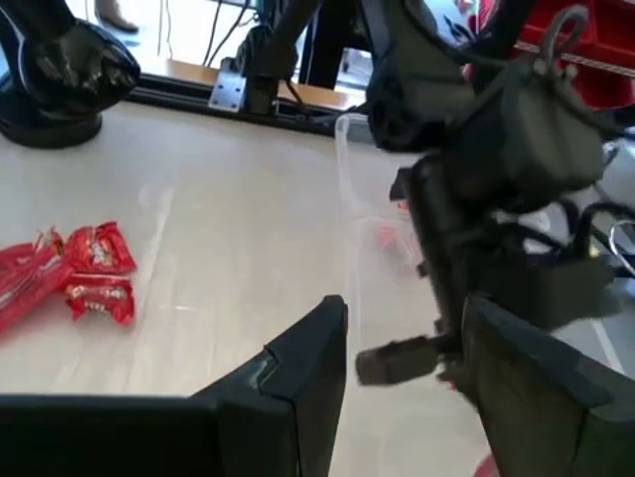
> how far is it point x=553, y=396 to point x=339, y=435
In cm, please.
40.9 cm
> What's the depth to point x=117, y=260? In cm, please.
51.2 cm
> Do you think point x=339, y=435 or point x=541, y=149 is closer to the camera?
point x=541, y=149
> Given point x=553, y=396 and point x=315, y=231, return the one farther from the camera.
point x=315, y=231
